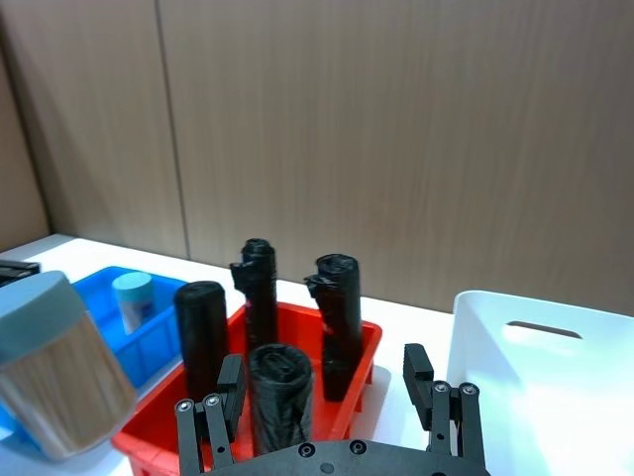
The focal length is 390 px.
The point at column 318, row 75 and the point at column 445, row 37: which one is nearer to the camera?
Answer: The point at column 445, row 37 is in front.
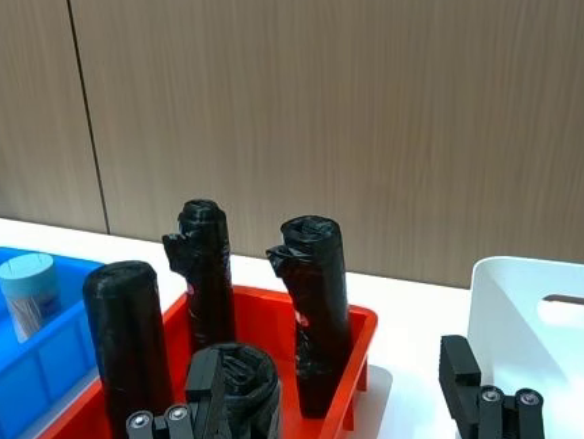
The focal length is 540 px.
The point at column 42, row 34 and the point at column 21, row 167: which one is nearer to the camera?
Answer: The point at column 42, row 34 is in front.
